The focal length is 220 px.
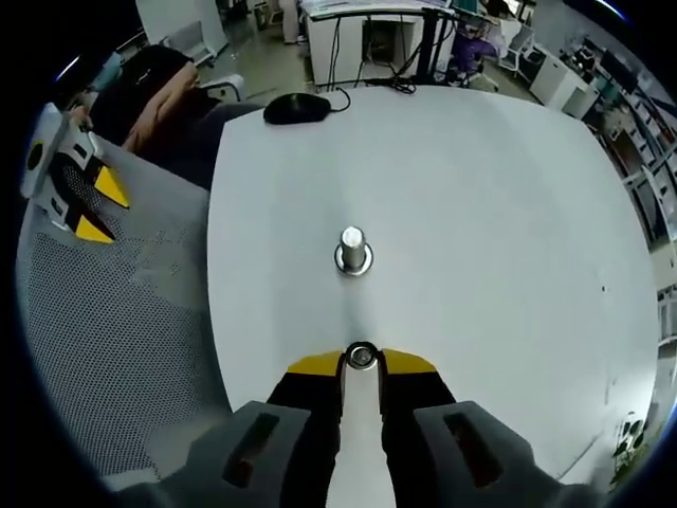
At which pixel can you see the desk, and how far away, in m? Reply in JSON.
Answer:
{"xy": [508, 233], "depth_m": 0.236}

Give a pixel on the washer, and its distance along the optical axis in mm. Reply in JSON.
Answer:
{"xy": [361, 357], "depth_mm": 115}

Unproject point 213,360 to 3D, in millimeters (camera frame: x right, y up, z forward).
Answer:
(-174, -132, 217)

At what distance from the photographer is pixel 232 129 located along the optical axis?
31.3 cm

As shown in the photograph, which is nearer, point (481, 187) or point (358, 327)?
point (358, 327)

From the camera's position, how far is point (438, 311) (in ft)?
0.69

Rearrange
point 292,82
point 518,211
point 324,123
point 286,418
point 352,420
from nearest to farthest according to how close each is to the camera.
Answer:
point 286,418
point 352,420
point 518,211
point 324,123
point 292,82

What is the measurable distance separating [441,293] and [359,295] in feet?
0.28

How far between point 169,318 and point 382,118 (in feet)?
1.32

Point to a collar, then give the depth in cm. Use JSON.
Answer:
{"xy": [354, 252], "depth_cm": 17.1}

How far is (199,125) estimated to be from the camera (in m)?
0.56

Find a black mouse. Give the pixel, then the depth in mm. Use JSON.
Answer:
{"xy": [297, 107], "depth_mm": 287}

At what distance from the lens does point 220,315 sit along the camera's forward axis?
0.690 ft

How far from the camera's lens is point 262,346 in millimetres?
201

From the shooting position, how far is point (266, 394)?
0.18m

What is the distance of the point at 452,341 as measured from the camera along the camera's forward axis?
0.20 m

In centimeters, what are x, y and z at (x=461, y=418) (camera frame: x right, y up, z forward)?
(3.1, -4.6, 4.5)

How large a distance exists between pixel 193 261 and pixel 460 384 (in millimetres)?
348

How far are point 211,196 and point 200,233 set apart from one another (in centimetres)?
5.5

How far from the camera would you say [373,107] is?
314 millimetres
